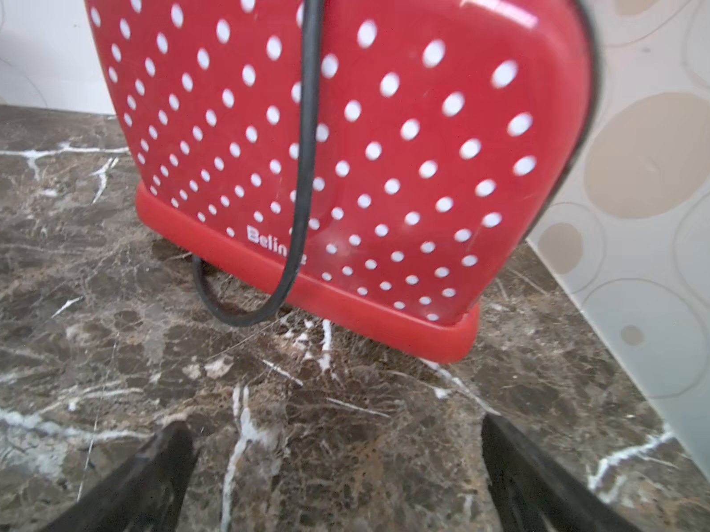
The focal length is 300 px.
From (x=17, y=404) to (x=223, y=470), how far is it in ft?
0.37

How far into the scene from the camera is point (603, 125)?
325mm

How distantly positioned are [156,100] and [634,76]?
40.6 centimetres

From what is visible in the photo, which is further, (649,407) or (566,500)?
(649,407)

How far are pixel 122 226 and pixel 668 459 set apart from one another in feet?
1.38

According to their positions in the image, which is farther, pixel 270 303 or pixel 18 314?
pixel 18 314

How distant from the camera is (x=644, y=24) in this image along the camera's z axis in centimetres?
29.1

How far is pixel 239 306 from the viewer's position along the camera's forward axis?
21.0 centimetres

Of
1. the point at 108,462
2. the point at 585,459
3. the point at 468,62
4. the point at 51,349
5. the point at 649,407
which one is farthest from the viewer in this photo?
the point at 649,407

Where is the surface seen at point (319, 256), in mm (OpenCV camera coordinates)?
(-22, -5, 177)

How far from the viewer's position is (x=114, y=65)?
15.0 cm

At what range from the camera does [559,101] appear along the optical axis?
4.12 inches

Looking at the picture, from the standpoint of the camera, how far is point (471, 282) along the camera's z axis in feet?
0.52

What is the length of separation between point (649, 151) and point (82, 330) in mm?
476

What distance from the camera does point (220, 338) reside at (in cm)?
19.2

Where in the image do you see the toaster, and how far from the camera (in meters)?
(372, 138), 0.124 meters

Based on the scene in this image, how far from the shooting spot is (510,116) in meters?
0.11

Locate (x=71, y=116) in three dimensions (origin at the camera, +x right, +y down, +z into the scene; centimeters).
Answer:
(-32.9, -16.1, 32.3)
